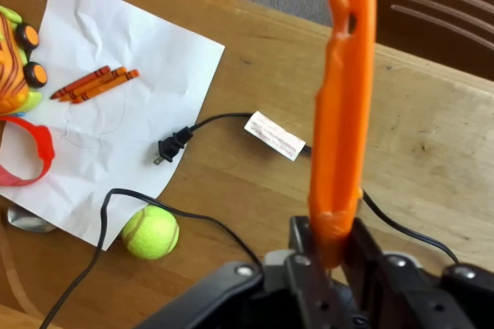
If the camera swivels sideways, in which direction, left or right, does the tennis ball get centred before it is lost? left
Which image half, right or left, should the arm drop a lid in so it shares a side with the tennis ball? left
